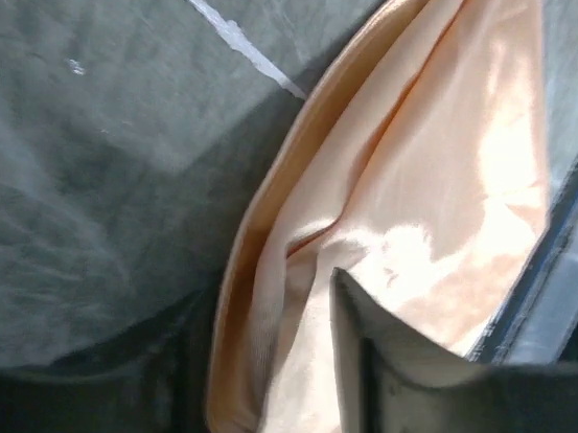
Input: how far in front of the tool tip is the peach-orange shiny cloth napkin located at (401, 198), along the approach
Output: ~4.8 cm
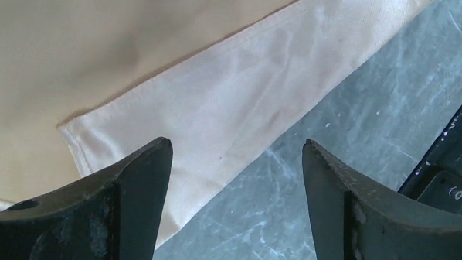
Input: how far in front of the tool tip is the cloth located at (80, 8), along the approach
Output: ~5.6 cm
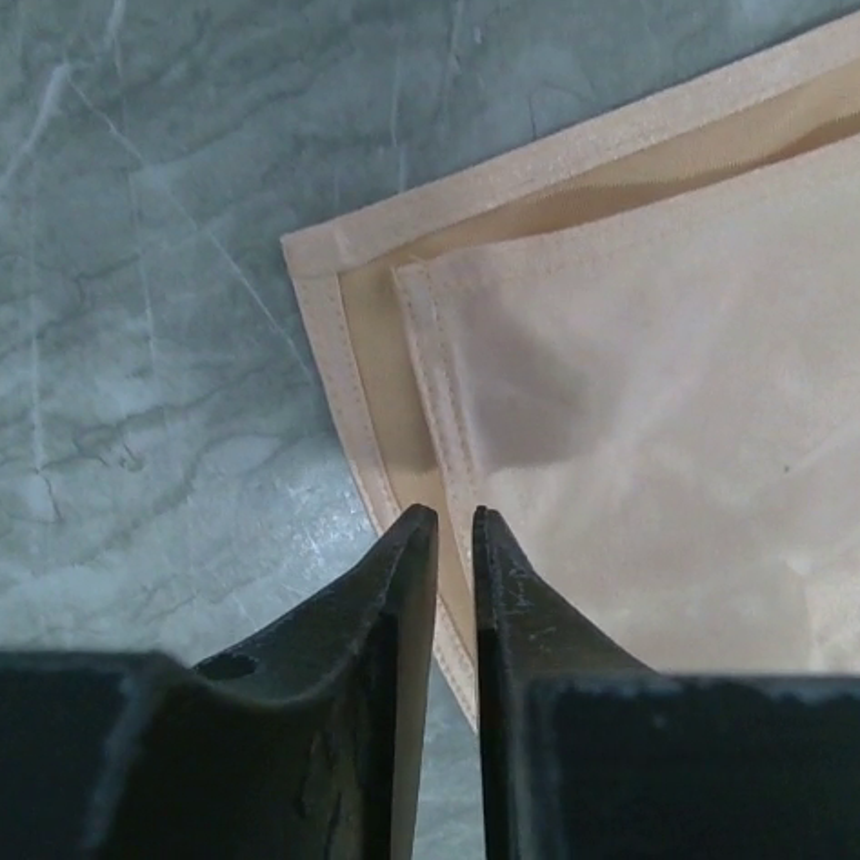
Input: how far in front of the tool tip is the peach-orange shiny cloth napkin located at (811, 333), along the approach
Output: ~4.1 cm
